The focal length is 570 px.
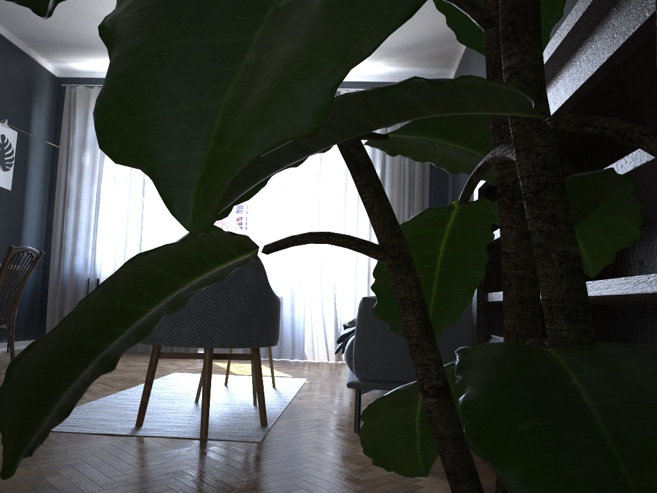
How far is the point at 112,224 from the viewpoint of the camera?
5.92 metres

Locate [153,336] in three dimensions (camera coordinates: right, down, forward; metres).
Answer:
(-0.71, 0.33, 2.32)

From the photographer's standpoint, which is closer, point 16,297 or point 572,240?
point 572,240

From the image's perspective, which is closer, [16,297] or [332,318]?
[16,297]

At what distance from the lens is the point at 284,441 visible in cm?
226

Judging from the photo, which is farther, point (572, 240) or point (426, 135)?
point (426, 135)

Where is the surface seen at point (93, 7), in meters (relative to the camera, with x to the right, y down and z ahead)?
(-2.00, -2.11, 4.84)

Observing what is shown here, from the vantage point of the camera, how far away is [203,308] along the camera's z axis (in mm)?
2287

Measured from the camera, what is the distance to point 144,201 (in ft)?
19.3

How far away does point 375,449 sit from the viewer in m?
0.46

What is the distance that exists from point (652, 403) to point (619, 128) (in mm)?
100

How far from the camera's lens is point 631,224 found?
380 millimetres

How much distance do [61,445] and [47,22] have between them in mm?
4424

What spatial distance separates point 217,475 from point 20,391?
1651mm

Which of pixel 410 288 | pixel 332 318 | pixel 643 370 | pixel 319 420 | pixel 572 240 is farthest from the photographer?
pixel 332 318

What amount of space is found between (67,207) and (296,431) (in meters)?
4.57

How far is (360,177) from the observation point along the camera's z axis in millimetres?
326

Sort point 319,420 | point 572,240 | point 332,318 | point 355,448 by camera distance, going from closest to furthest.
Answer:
point 572,240 < point 355,448 < point 319,420 < point 332,318

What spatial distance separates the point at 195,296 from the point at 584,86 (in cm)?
160

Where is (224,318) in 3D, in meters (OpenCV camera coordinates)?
(-0.42, 0.25, 2.31)

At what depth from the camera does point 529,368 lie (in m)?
0.20

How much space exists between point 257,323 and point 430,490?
1.01 m

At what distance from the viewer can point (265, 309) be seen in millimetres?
2437
